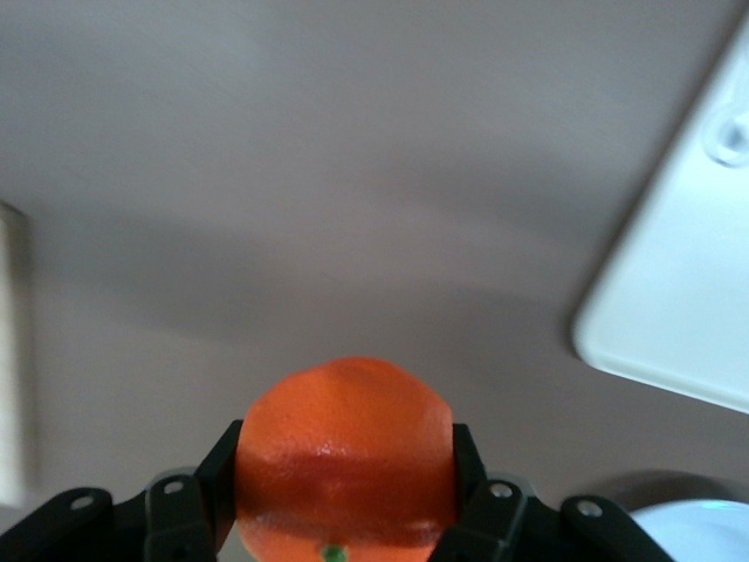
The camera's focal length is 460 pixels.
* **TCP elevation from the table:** 156 mm
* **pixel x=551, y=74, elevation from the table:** 0 mm
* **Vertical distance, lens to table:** 285 mm
